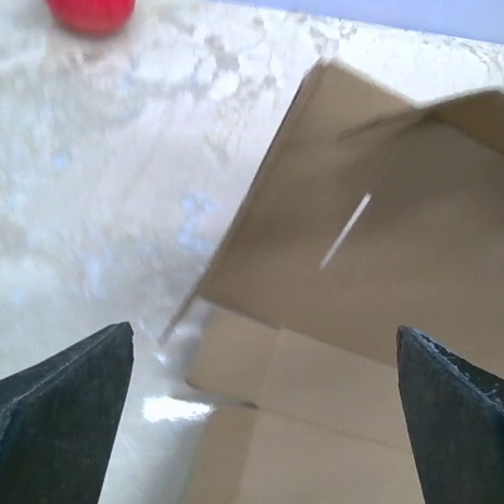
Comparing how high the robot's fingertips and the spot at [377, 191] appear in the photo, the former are lower.
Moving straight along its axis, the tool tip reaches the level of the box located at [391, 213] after 141 millimeters.
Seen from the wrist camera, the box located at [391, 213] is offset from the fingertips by 73 millimeters to the right.
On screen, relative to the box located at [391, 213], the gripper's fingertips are lower.
